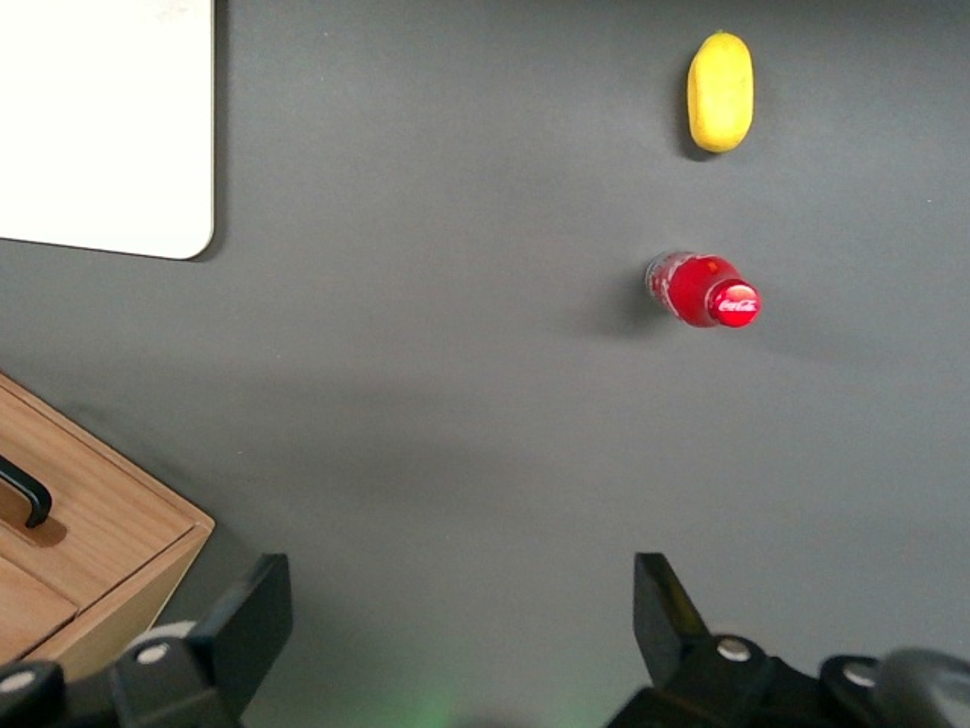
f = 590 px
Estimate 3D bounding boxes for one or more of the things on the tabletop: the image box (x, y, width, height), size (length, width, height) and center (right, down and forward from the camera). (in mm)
- red coca-cola bottle: [646, 252, 115, 76], [43, 41, 180], [145, -59, 426] mm

